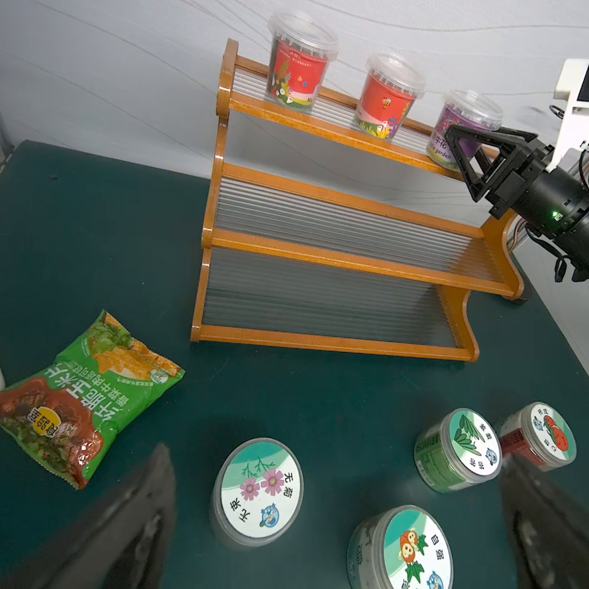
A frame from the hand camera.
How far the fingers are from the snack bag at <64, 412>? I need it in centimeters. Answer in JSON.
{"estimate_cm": 36.5}
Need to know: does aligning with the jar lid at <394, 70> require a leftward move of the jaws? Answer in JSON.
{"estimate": false}
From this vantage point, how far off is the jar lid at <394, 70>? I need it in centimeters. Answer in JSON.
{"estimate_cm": 34.5}
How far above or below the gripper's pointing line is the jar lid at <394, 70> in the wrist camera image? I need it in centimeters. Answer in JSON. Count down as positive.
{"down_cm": -11.9}
